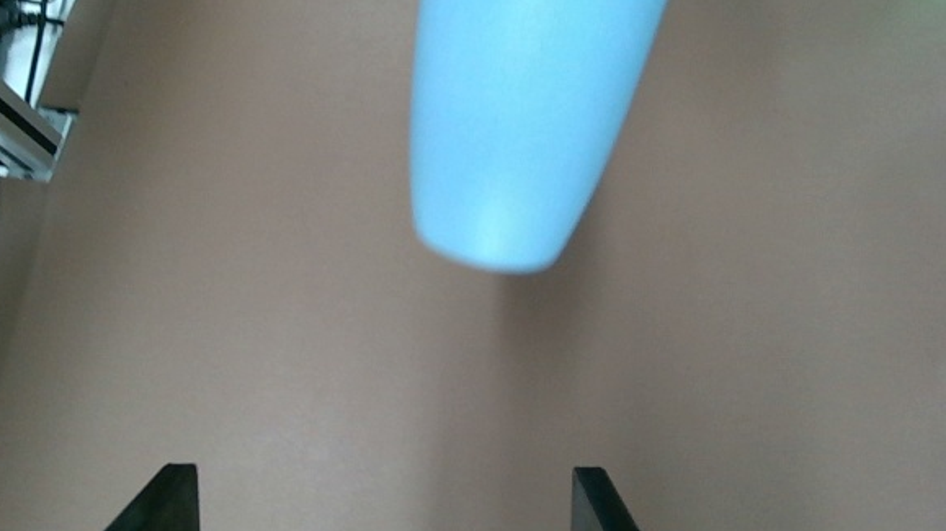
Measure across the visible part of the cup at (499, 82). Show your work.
True size ≈ 9.2 cm
Edges: (415, 66), (628, 108)
Apparent size = √((628 - 415)² + (108 - 66)²) = 217 px
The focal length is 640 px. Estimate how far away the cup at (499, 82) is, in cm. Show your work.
Distance from the camera = focal length · true size / apparent size = 640 · 9.2 / 217 = 27.1 cm
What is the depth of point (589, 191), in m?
0.28
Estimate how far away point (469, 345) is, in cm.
54.3
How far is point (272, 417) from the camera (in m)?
0.52
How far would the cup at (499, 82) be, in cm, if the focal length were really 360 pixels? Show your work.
Distance from the camera = focal length · true size / apparent size = 360 · 9.2 / 217 = 15.3 cm
